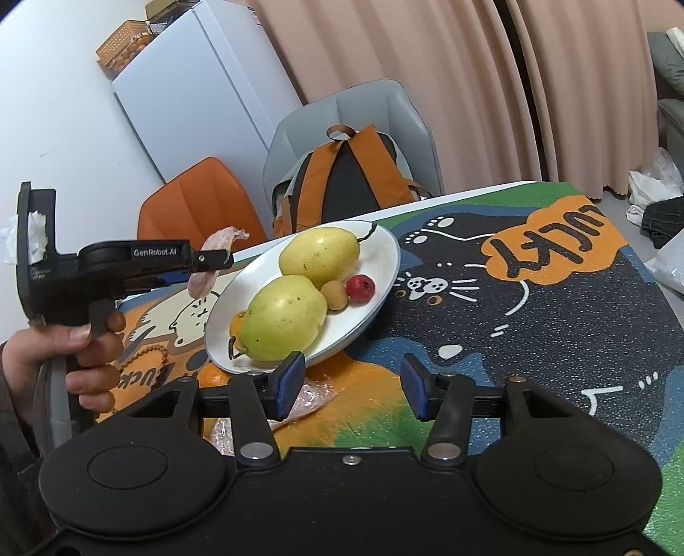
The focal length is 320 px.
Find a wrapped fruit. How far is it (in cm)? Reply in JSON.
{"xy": [205, 280], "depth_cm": 25.6}
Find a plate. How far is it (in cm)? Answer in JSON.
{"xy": [385, 257], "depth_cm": 28.9}
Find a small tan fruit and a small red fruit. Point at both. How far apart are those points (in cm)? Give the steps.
Small tan fruit: at (334, 295), depth ≈ 28.0 cm
Small red fruit: at (360, 288), depth ≈ 27.4 cm
Difference across the image ≈ 2.3 cm
Depth difference = 28.0 − 27.4 = 0.6 cm
Total distance = √(difference across the image² + depth difference²) = √(2.3² + 0.6²) = 2.4 cm
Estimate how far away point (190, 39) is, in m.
0.729
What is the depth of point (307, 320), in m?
0.244
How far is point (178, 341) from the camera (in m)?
0.383
